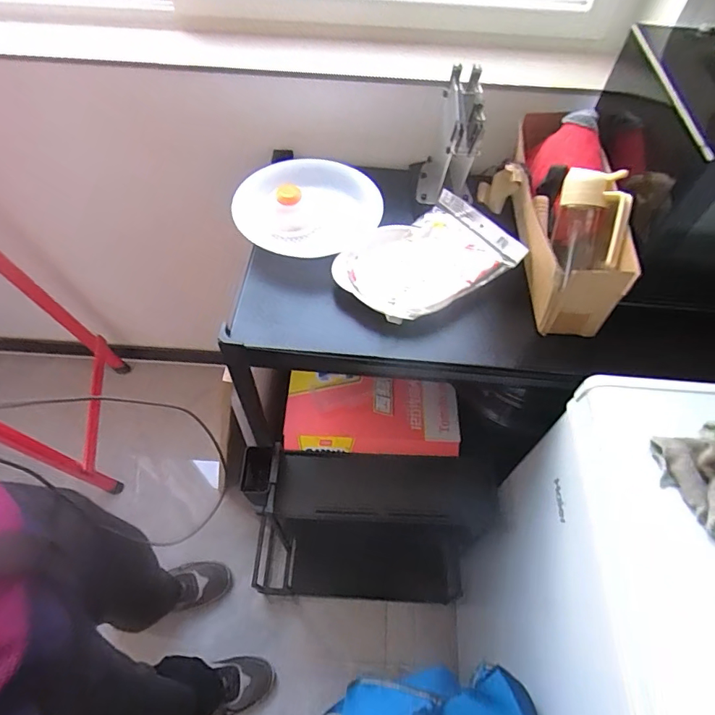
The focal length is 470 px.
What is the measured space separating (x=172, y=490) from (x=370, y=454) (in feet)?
2.599

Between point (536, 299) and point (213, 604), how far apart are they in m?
1.065

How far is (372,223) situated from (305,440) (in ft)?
1.403

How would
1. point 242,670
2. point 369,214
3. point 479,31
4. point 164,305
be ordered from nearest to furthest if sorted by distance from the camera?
1. point 369,214
2. point 479,31
3. point 242,670
4. point 164,305

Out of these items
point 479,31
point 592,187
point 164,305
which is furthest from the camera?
point 164,305

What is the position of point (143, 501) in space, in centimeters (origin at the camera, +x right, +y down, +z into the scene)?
(-62.6, 42.1, 136.6)

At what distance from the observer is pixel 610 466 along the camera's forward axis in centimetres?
59.0

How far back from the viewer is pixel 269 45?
0.882 metres

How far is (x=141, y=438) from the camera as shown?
1.454 metres

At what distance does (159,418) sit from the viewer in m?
1.467

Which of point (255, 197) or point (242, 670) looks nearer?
point (255, 197)

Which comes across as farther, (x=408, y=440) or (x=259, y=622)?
(x=259, y=622)

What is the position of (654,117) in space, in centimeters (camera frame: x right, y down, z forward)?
(47.5, -38.3, 74.5)

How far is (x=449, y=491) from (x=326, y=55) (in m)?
0.861

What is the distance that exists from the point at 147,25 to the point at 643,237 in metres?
0.985

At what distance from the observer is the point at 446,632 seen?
112.1 centimetres

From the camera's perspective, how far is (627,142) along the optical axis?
0.747m

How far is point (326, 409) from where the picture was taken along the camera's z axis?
0.956 metres

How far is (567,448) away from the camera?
2.134ft

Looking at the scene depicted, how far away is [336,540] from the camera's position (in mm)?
1091

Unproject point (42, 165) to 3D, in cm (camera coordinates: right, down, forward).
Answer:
(-68.3, -41.6, 101.0)

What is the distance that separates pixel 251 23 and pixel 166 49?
0.721ft
